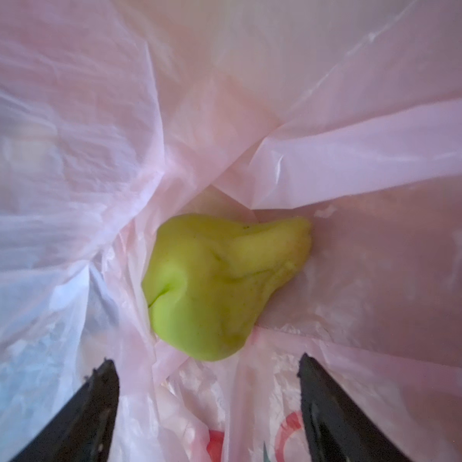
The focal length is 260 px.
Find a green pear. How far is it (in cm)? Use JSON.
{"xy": [219, 265], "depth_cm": 13.0}
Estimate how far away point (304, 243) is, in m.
0.129
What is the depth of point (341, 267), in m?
0.125
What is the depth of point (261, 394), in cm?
14.3
